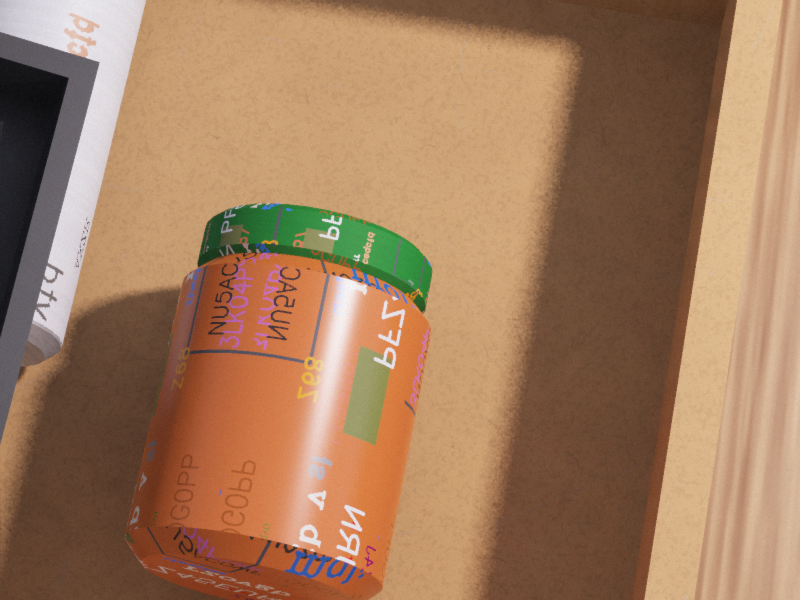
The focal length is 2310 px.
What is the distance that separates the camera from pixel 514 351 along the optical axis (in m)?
0.704

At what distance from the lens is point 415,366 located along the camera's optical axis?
653mm

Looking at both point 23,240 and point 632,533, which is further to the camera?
point 632,533

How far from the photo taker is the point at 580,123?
72.8 cm

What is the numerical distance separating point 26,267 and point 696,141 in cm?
22.0

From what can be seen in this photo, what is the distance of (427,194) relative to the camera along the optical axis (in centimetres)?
72.1

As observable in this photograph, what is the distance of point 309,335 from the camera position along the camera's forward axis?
630mm

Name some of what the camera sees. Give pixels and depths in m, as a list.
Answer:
- jar [284, 408]: 0.624 m

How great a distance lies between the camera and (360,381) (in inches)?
24.92

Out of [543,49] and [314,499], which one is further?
[543,49]

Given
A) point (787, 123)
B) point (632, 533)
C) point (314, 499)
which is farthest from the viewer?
point (787, 123)

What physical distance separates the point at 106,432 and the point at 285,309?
96 millimetres

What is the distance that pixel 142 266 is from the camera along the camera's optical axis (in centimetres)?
71.5

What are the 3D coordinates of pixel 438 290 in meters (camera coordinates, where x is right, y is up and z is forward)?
(0.012, 0.003, 0.711)

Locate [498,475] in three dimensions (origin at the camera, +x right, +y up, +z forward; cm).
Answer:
(3.0, -5.3, 69.2)

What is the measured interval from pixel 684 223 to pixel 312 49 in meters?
0.131

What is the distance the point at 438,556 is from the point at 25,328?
0.144m

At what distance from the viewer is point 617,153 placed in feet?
2.376
